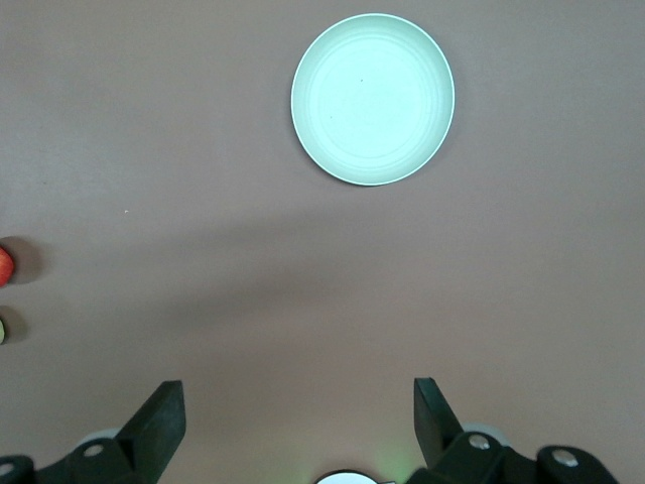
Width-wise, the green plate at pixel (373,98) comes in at 23 cm.
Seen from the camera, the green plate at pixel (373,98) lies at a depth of 55 cm.
